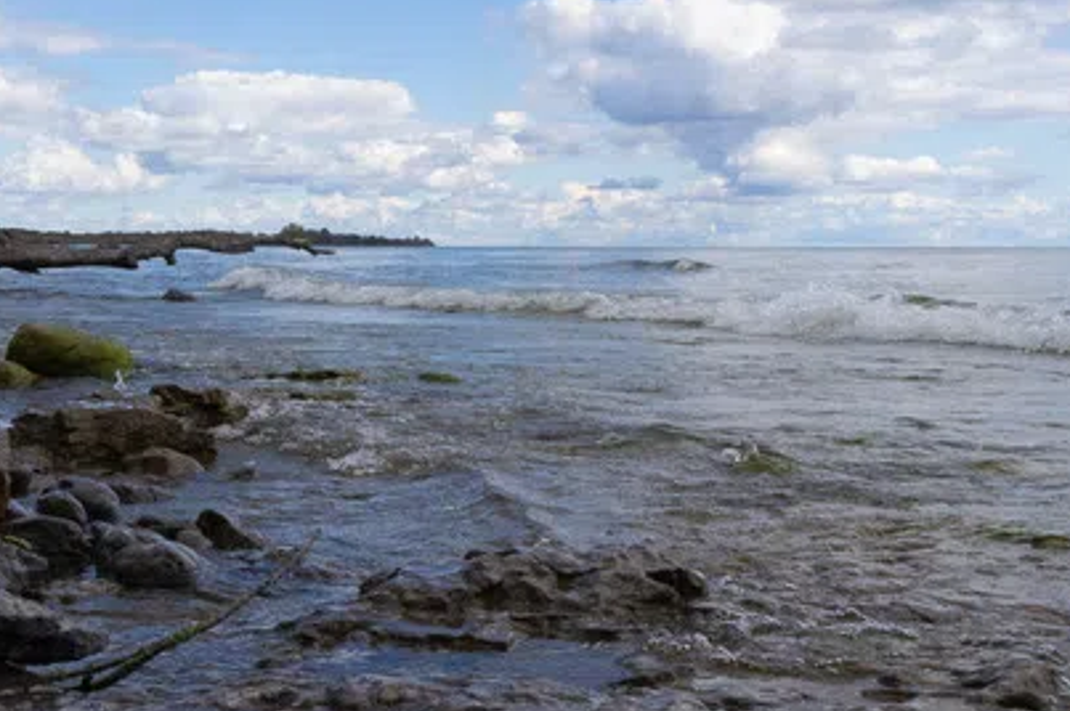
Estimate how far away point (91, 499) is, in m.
6.949
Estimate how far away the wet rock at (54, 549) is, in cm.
600.8
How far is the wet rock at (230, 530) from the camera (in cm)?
647.9
